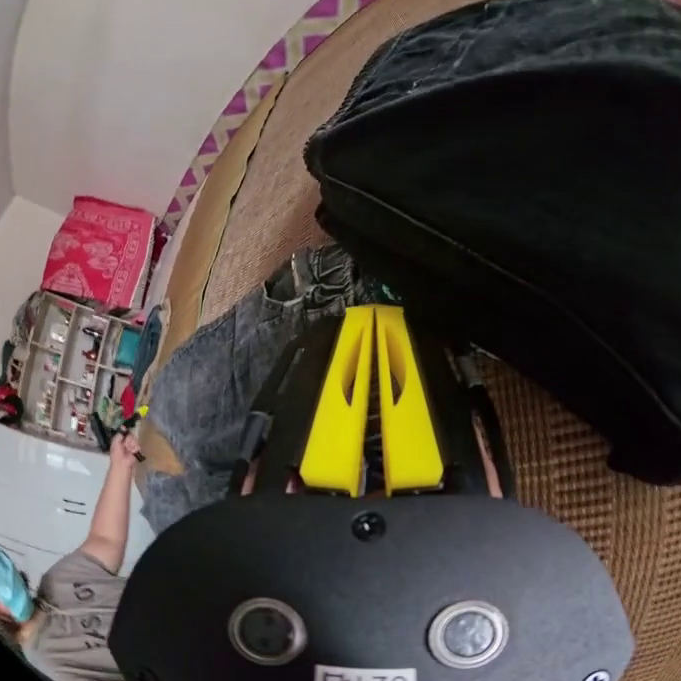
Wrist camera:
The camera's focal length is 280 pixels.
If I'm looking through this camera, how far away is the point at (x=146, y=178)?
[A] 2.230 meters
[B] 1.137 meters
[A] 2.230 meters
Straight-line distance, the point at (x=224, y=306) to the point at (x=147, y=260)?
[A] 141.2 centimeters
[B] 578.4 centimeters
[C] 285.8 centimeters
[C] 285.8 centimeters
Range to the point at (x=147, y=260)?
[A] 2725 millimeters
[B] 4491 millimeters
[A] 2725 millimeters
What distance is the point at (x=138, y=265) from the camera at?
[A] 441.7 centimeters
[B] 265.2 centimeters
[B] 265.2 centimeters
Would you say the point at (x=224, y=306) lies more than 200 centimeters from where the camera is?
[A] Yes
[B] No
[B] No
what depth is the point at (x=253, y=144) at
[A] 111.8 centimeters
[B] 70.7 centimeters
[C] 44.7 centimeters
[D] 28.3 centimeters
[A] 111.8 centimeters
